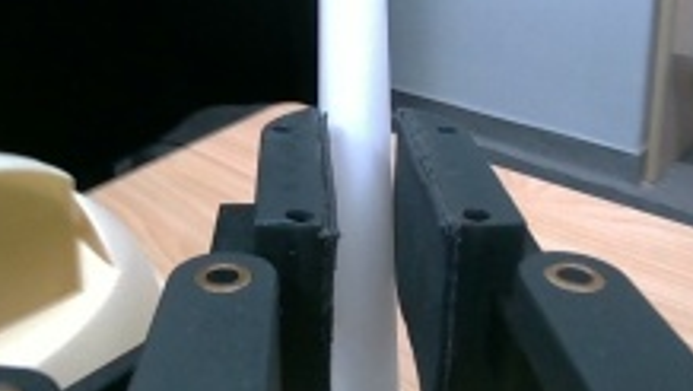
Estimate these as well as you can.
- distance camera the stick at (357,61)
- Approx. 0.09 meters
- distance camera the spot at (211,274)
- Approx. 0.07 meters
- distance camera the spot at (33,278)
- Approx. 0.21 meters
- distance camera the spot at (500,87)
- Approx. 1.82 meters
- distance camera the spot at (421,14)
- Approx. 1.91 meters
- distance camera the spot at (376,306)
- Approx. 0.10 meters
